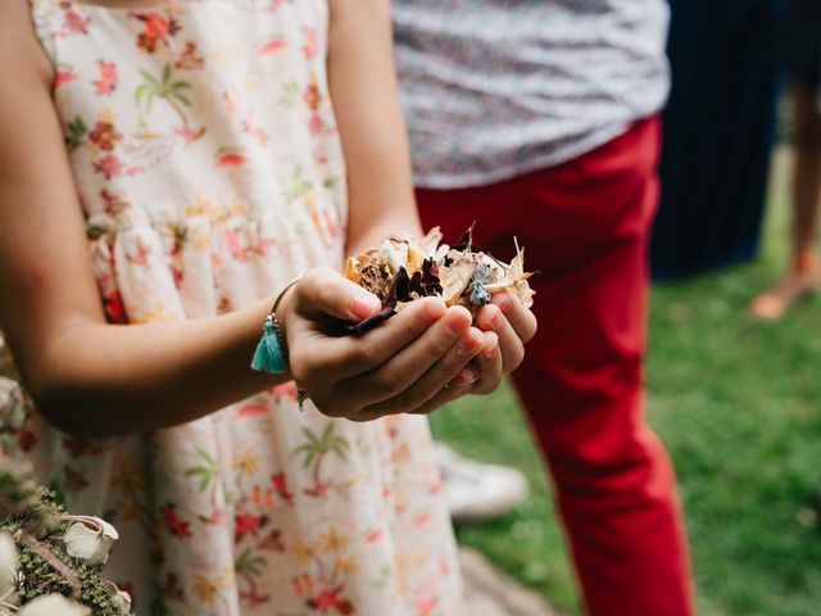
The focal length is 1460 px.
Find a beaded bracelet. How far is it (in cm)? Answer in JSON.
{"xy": [272, 342], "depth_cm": 87.6}
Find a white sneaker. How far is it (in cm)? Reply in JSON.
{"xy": [479, 487], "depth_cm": 194.5}
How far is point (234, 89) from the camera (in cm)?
104.0
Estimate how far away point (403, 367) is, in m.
0.829
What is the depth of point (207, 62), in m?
1.029
